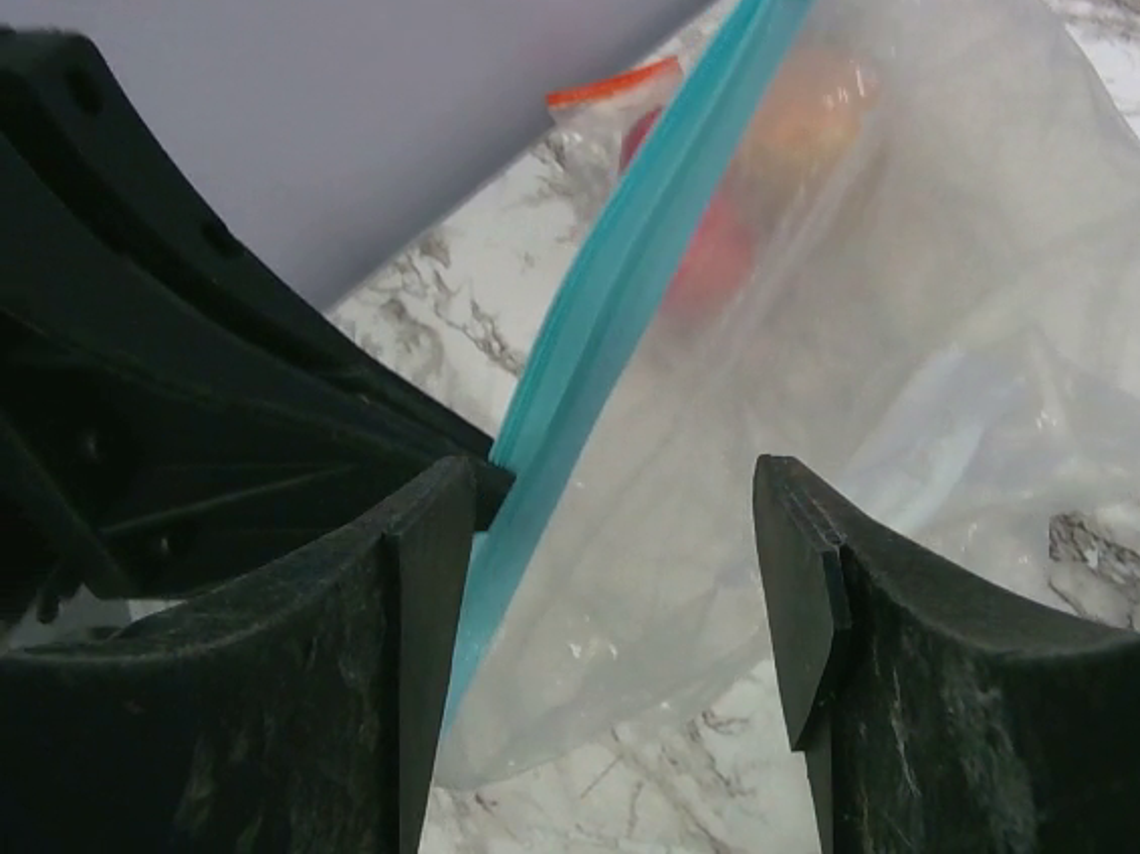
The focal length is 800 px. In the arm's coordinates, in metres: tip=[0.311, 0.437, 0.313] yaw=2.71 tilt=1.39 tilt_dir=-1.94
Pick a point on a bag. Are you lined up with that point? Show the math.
Bag: at (965, 313)
Spot straight below the gripper: (811, 674)
Offset right in the picture ≈ 0.109 m
Offset up in the picture ≈ 0.184 m
Picture right, in the arm's axes = (cos(yaw), sin(yaw)) = (cos(2.71), sin(2.71)) = (-0.908, 0.418)
Picture up, in the arm's axes = (-sin(yaw), cos(yaw)) = (-0.418, -0.908)
Move = offset right × picture right + offset up × picture up = 0.109 × (-0.908, 0.418) + 0.184 × (-0.418, -0.908) = (-0.176, -0.122) m
New position = tip + move = (0.311, 0.437) + (-0.176, -0.122) = (0.135, 0.315) m
Length of the move = √((-0.176)² + (-0.122)²) = 0.214 m
Lined up (within 0.02 m)? 0.214 ≥ 0.02, so no
